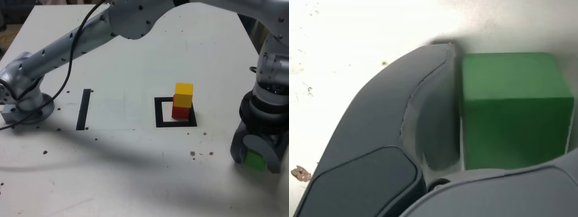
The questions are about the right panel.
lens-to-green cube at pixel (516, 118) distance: 0.113 meters.
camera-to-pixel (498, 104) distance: 0.111 meters.
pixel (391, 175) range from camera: 0.073 meters.
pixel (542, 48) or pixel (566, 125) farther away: Pixel (542, 48).
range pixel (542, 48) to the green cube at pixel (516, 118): 0.045 meters.
